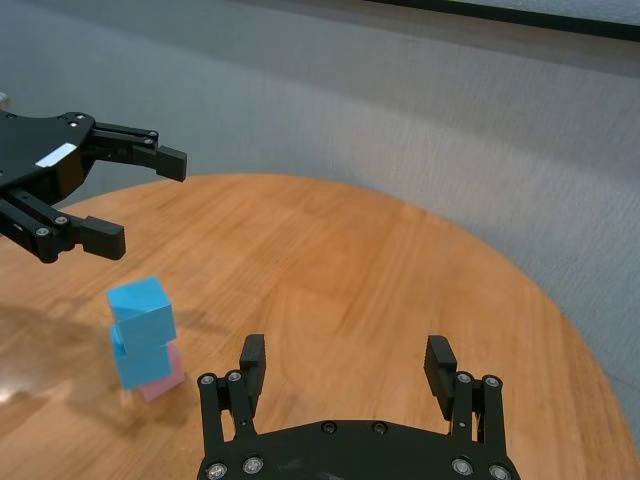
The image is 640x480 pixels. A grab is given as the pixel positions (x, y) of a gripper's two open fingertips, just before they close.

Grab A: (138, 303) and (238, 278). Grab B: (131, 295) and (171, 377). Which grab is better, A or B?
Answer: B

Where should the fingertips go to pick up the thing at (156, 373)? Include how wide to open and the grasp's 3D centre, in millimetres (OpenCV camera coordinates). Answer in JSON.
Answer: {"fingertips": [[96, 351], [186, 319]], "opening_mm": 55, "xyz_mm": [-111, 58, 247]}

